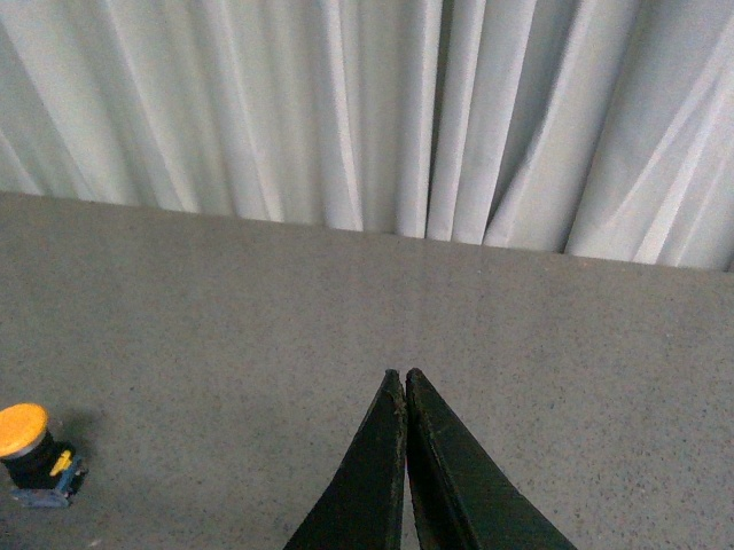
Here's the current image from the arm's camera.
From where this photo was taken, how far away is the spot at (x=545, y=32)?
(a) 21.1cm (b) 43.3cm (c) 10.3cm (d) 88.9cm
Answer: (b) 43.3cm
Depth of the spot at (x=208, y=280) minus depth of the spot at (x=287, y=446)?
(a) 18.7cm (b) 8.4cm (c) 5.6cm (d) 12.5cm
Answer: (a) 18.7cm
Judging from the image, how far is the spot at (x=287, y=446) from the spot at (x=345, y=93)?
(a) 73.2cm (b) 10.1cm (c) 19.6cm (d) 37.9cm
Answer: (d) 37.9cm
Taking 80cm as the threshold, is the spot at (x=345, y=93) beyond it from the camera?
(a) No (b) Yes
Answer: (a) No
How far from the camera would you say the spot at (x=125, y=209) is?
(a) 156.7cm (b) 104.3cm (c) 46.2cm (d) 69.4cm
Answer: (d) 69.4cm
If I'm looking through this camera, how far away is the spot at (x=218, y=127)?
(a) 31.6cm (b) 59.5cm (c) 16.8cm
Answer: (b) 59.5cm
